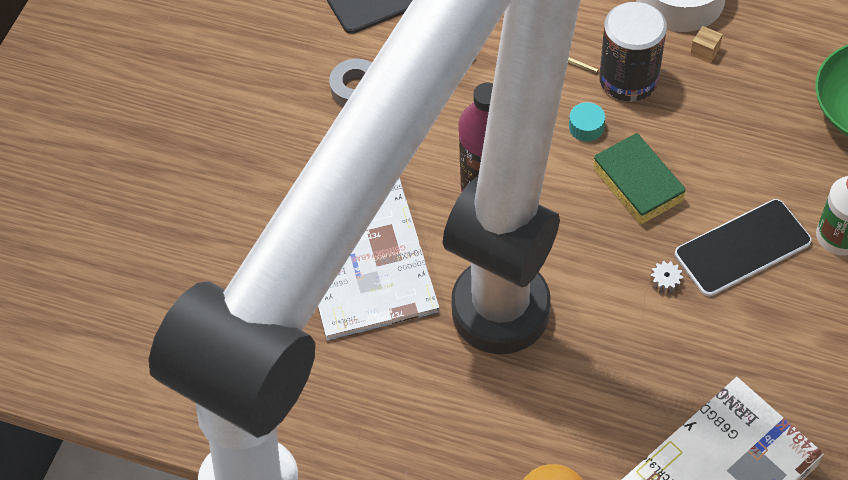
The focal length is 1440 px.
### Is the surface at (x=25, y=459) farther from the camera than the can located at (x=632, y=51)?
Yes

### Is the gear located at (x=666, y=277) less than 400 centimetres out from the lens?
Yes

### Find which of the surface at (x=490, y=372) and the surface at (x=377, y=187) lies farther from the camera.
The surface at (x=490, y=372)

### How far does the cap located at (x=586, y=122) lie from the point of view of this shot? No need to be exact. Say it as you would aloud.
One hundred seventy-six centimetres

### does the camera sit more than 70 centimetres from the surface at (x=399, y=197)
Yes

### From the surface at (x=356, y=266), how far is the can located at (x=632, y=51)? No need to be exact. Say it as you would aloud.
Forty-one centimetres

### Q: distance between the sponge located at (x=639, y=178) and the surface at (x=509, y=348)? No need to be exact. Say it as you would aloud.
Twenty-seven centimetres

